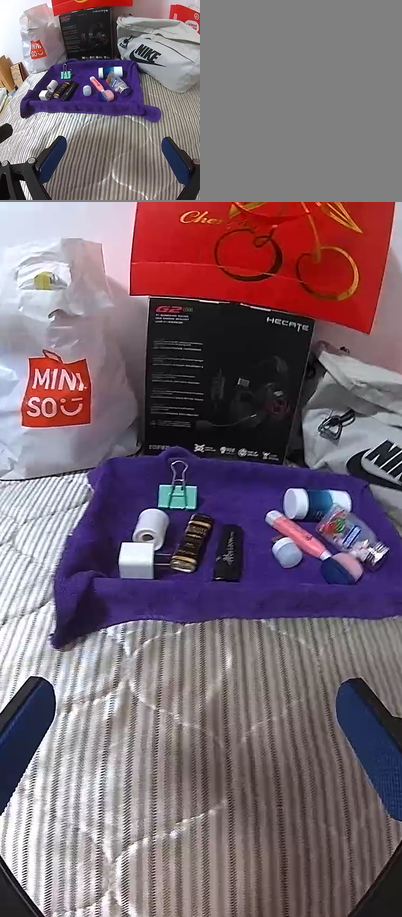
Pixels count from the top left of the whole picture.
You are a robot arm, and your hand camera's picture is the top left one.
1. Can you tell how far the surface at (x=70, y=87) is from the camera (m)?
around 0.333 m
2. depth of the pink pen at (x=97, y=84) relative to the grey Nike bag at (x=171, y=54), how much more
Measure in m.
around 0.089 m
3. How much farther into the scene does the green binder clip at (x=66, y=74) lie than the blue-white bottle at (x=111, y=73) (m)?
around 0.077 m
4. Could you estimate how far the surface at (x=92, y=44) is from the camera (m)?
around 0.416 m
5. How far is the small white cap at (x=87, y=90) to the grey Nike bag at (x=171, y=54) (m)?
around 0.255 m
